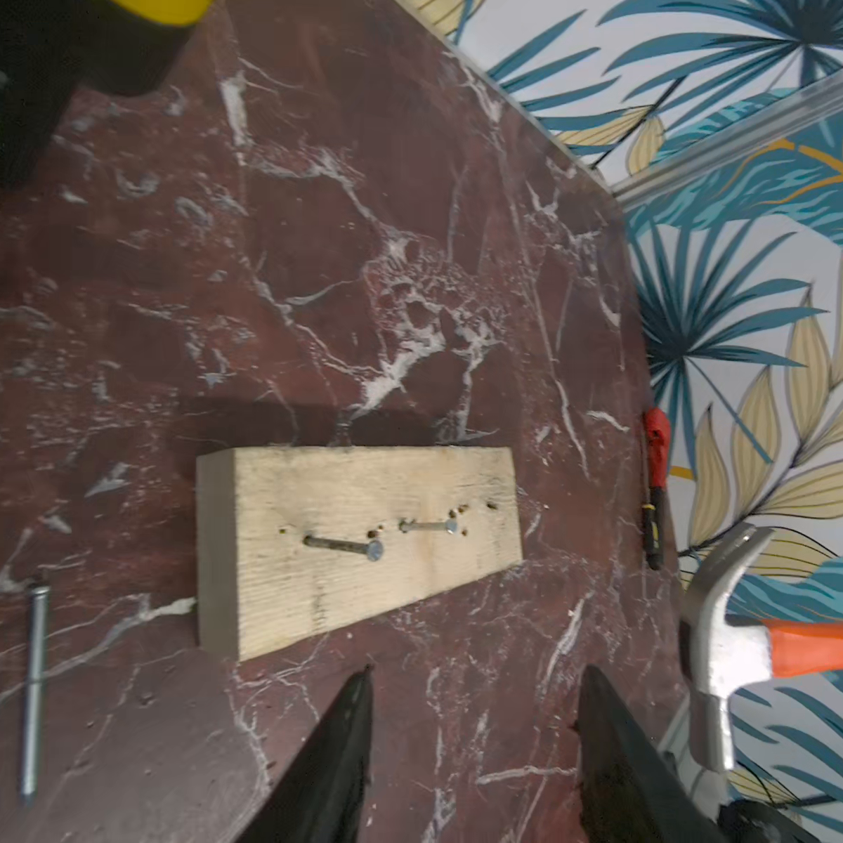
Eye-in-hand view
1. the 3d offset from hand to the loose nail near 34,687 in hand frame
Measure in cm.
15.4 centimetres left / 6.5 centimetres down / 4.6 centimetres forward
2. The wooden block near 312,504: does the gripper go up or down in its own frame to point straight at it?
down
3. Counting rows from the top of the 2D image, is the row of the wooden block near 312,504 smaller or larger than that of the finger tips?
smaller
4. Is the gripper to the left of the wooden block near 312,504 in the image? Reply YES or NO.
NO
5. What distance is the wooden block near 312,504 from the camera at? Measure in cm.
21.7 centimetres
